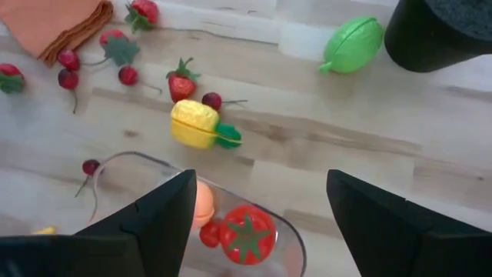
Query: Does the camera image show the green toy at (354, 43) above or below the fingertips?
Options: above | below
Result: above
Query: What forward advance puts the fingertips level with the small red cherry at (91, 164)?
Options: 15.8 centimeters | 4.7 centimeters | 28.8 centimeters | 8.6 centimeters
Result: 15.8 centimeters
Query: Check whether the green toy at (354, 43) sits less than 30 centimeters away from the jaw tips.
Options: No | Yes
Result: Yes
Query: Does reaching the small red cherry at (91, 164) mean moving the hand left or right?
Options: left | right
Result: left
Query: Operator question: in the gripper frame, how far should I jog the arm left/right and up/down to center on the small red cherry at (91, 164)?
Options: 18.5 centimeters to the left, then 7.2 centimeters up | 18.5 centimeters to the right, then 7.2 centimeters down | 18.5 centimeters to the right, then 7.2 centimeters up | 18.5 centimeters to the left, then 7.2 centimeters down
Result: 18.5 centimeters to the left, then 7.2 centimeters down
